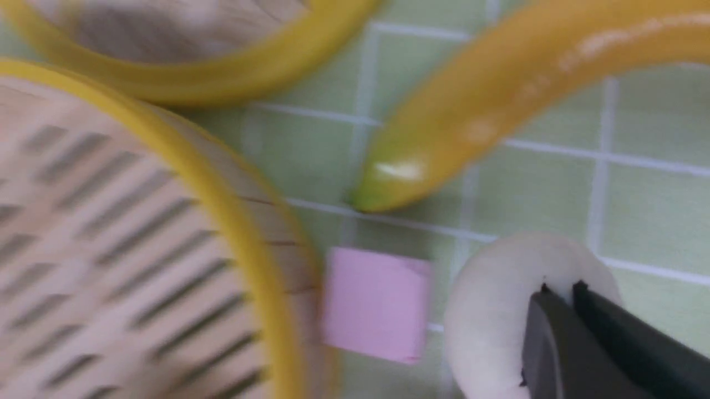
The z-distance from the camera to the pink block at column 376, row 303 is 17 cm.
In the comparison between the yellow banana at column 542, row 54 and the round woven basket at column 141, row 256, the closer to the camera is the yellow banana.
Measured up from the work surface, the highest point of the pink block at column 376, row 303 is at 3 cm.
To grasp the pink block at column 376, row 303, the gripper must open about 4 cm.
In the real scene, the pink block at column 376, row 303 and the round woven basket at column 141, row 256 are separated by 10 cm, point to point.
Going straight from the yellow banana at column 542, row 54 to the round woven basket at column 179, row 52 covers 14 cm.
